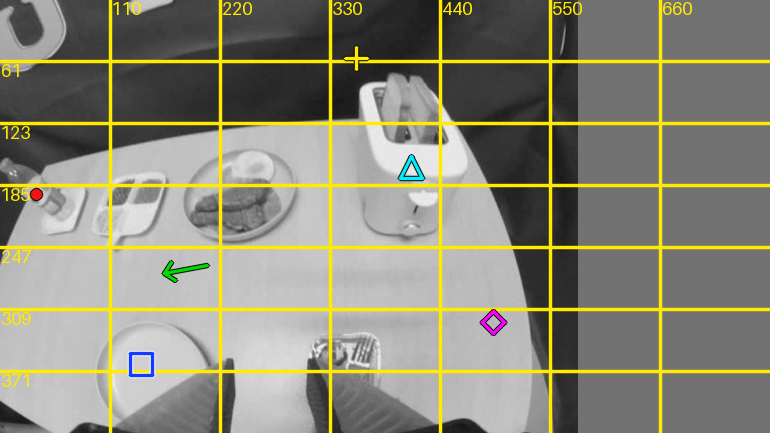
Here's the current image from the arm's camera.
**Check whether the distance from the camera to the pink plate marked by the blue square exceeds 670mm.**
no

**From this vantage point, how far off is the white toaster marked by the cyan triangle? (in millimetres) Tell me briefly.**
It's roughly 327mm from the lens.

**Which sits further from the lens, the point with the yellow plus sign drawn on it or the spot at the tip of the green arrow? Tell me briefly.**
The point with the yellow plus sign drawn on it is the farther one.

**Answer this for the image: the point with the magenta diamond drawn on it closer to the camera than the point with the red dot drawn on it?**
yes

